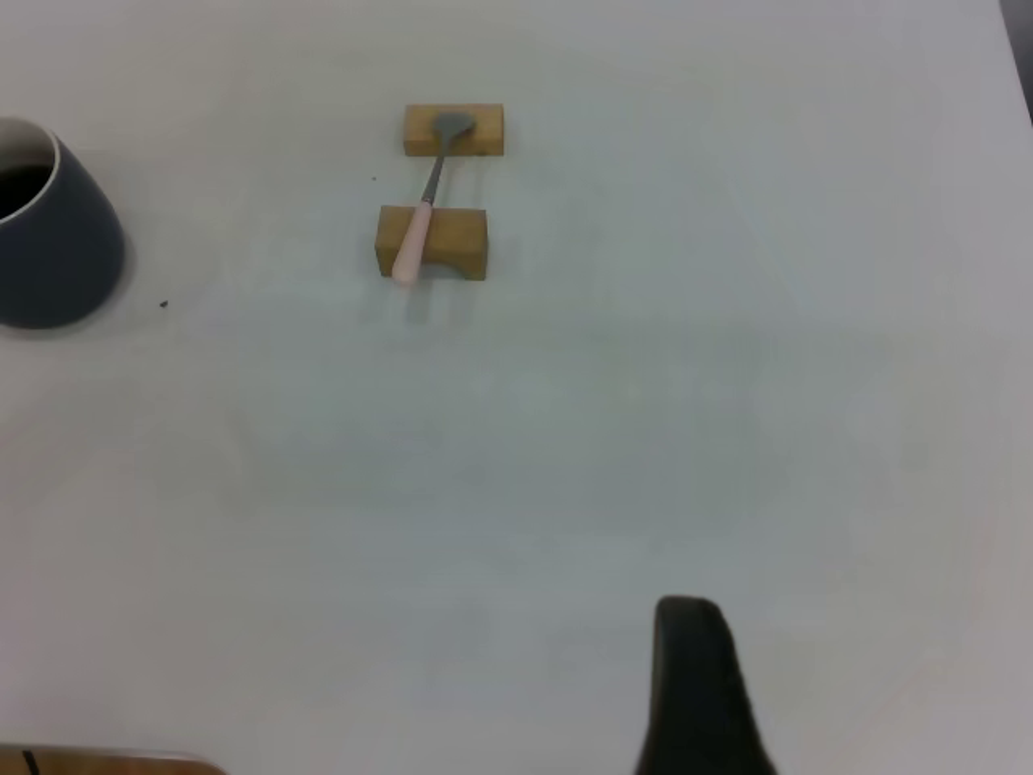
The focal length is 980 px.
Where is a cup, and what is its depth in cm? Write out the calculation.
Pixel: (58, 244)
Edge pixels: (62, 141), (62, 325)
Size in the image = 325 - 141 = 184 px
Real size ≈ 10.0 cm
Distance from the camera = focal length * real size / size in the image = 980 * 10.0 / 184 = 53.3 cm
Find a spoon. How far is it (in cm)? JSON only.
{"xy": [420, 217], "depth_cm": 54.8}
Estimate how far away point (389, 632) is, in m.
0.47
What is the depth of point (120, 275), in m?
0.56
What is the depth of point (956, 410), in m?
0.52
